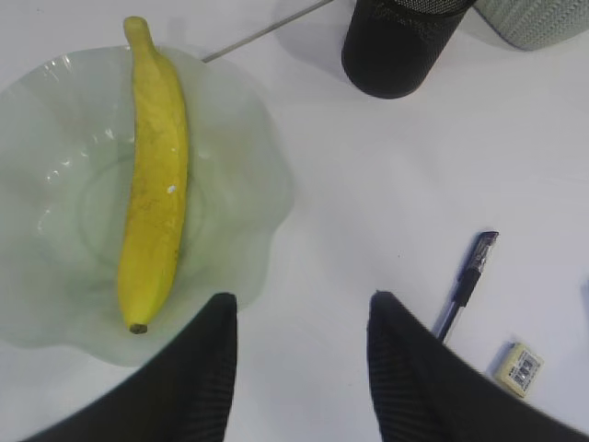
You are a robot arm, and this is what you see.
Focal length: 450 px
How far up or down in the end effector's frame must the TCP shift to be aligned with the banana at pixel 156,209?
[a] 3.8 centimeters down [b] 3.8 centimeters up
[a] 3.8 centimeters down
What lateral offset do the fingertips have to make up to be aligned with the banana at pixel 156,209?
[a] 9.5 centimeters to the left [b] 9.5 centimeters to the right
[a] 9.5 centimeters to the left
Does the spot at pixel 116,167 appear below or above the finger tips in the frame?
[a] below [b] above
[b] above
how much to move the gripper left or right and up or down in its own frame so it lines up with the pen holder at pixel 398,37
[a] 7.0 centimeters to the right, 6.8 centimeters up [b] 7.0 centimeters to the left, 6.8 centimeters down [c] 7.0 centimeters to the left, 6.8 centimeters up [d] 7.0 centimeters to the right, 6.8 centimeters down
[a] 7.0 centimeters to the right, 6.8 centimeters up
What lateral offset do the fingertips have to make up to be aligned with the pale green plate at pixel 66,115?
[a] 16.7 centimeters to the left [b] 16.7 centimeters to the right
[a] 16.7 centimeters to the left
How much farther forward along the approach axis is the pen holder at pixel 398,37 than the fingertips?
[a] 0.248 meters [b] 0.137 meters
[a] 0.248 meters
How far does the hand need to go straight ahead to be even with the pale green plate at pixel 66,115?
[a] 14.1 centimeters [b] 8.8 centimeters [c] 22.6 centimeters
[c] 22.6 centimeters
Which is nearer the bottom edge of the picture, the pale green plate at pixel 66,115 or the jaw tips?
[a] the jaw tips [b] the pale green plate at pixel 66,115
[a] the jaw tips
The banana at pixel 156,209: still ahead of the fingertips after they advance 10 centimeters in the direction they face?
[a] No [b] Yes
[b] Yes
